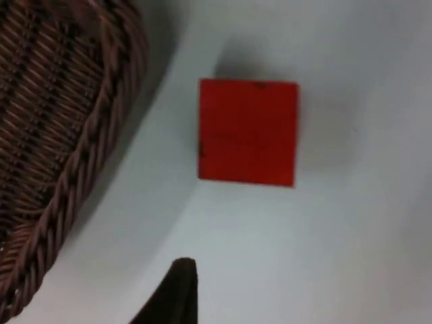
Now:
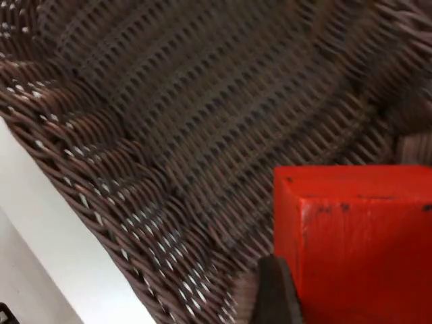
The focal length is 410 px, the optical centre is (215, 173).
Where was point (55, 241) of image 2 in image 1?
out of view
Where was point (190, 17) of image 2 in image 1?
out of view
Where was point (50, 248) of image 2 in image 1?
out of view
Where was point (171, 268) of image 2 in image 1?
out of view
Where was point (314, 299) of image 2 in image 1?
moved
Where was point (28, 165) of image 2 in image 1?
out of view
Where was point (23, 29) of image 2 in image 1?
out of view
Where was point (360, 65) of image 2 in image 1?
out of view
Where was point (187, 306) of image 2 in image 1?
out of view
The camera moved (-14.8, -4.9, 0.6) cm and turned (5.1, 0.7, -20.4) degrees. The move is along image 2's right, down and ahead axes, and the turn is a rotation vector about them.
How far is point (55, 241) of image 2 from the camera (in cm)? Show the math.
Match in image 1: out of view, so can't triangulate
Estimated depth ~ 27.0 cm
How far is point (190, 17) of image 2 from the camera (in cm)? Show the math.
Match in image 1: out of view, so can't triangulate
Estimated depth ~ 25.3 cm
